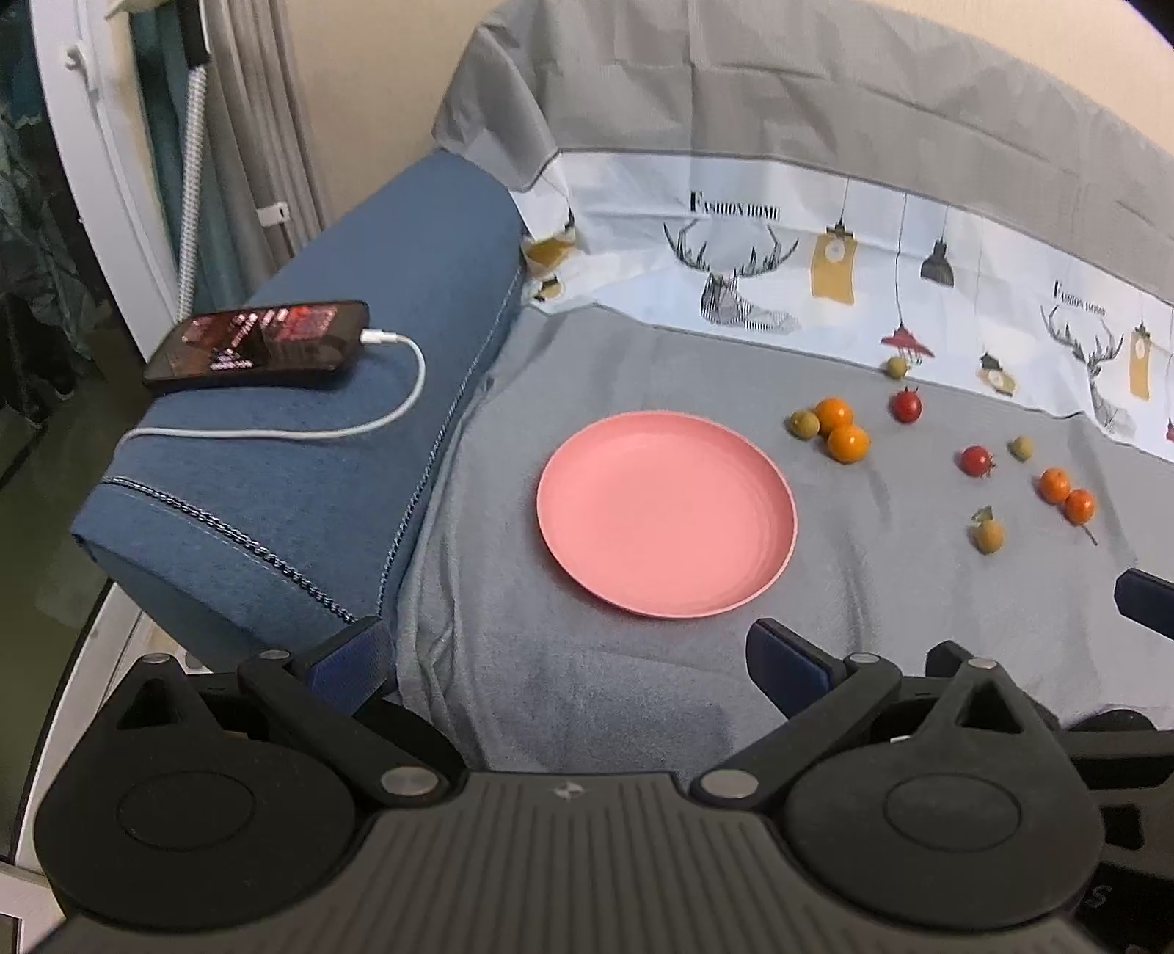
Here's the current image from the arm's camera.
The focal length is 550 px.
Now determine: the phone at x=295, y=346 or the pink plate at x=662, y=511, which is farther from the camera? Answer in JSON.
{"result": "pink plate"}
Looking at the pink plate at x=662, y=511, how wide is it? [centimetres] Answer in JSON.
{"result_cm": 20.0}
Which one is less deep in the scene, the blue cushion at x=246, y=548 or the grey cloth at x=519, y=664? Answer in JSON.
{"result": "blue cushion"}
